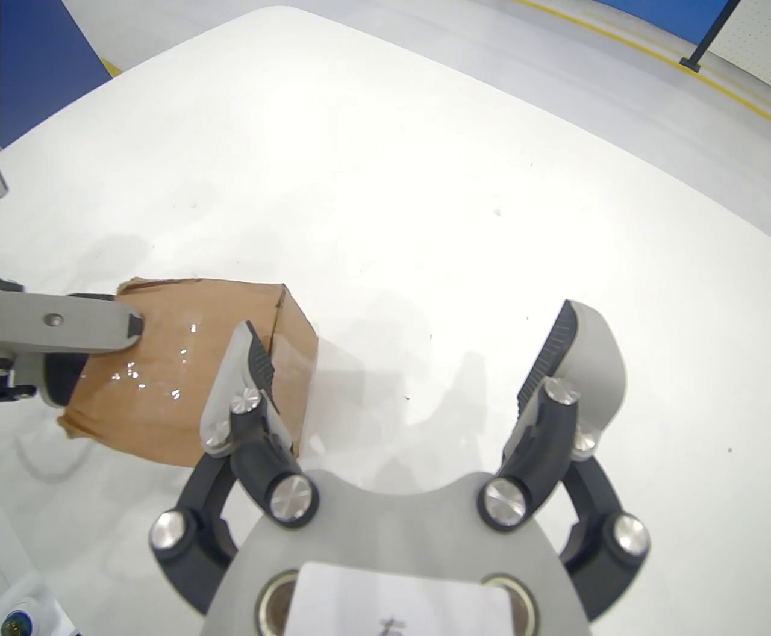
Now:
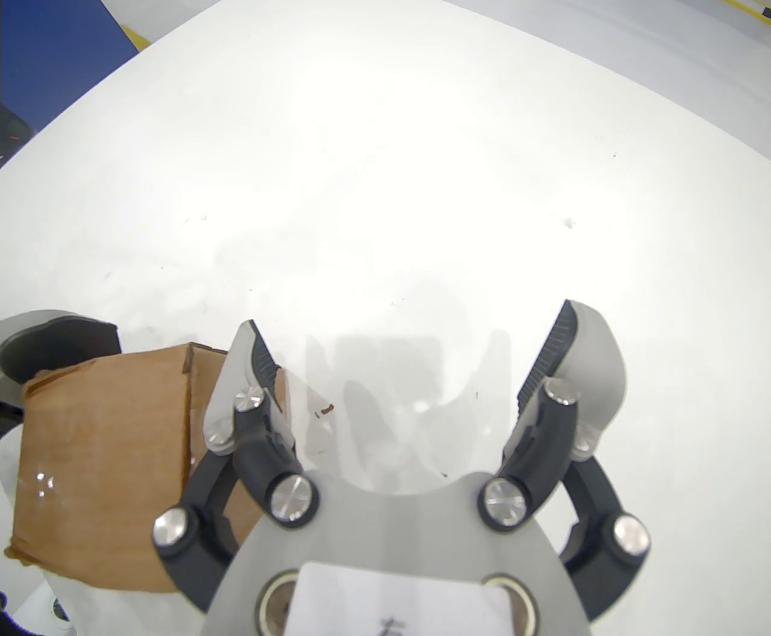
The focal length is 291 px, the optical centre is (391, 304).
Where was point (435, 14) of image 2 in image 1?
[393, 56]
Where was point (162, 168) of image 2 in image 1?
[154, 164]
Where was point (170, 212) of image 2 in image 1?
[161, 200]
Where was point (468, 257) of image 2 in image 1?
[422, 236]
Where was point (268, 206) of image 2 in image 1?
[253, 197]
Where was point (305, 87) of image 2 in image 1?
[284, 106]
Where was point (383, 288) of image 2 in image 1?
[354, 259]
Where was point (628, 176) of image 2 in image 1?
[541, 179]
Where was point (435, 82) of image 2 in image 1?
[393, 108]
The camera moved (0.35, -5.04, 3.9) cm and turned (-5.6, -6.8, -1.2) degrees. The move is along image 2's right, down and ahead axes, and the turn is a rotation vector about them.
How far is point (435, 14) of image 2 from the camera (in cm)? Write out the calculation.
Same point in image 1: (393, 56)
Lens distortion: too large to triangulate
Depth ≈ 30.3 cm
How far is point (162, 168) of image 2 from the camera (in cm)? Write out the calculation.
Same point in image 1: (154, 164)
Lens distortion: too large to triangulate
Depth ≈ 25.0 cm
